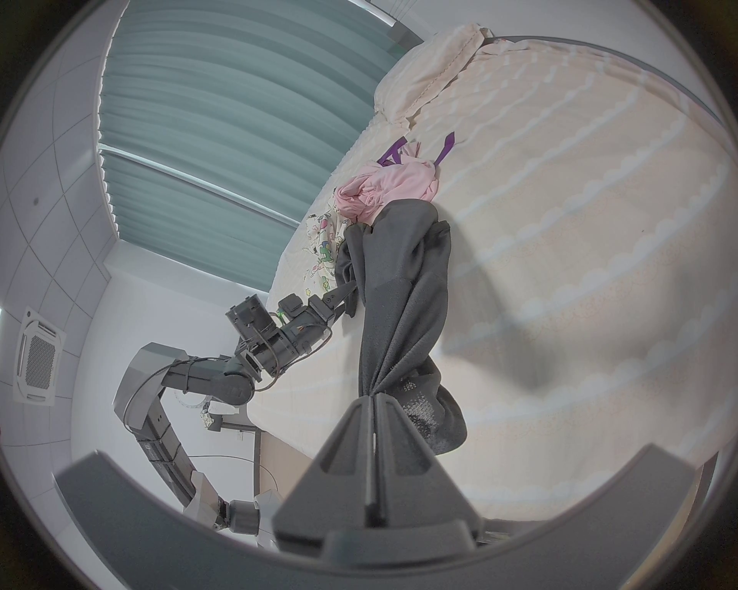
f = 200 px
what depth is the point at 452,336 at
In centimeters, please.
20.8 cm from the camera.
Please report the distance between the lens and the point at 272,446. In centimeters, please.
Maybe 201.6 cm.
How far does the camera sit from the point at 472,291 (centimeters)?
Depth: 20.4 cm.
